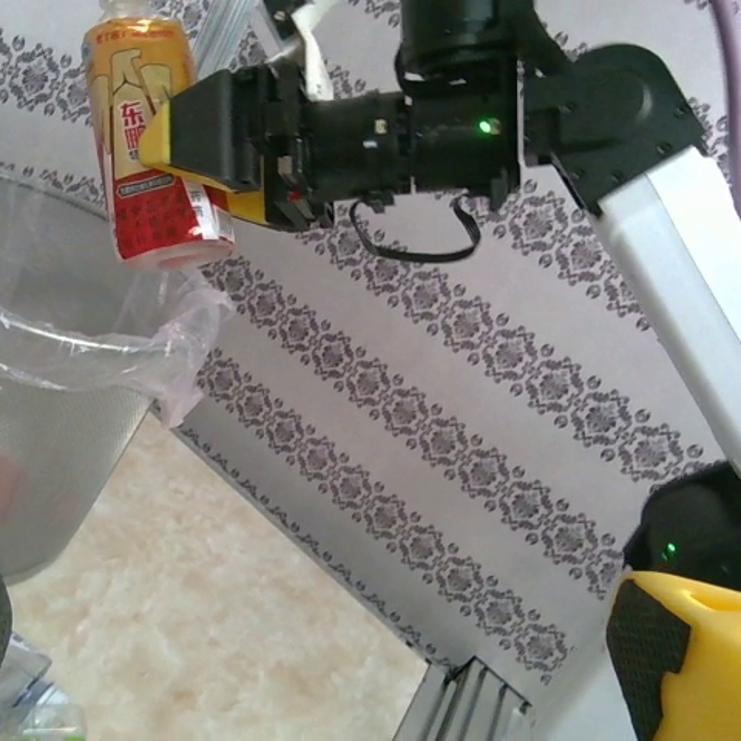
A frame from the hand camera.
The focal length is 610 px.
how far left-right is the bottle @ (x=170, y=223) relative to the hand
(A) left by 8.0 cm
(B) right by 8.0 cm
(A)
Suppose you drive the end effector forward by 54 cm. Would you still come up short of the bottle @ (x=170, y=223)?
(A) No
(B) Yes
(A)
